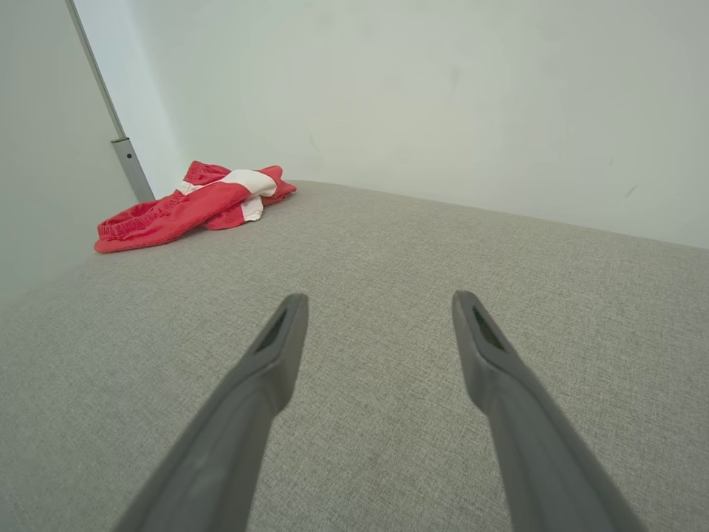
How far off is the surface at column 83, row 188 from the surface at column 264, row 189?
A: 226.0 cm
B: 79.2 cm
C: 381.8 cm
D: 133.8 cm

B

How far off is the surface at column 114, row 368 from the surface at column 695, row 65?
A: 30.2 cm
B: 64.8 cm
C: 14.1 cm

B

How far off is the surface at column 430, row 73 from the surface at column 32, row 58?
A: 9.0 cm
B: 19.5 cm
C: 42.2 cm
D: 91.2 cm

D

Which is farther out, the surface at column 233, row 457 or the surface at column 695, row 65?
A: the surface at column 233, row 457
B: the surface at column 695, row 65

B

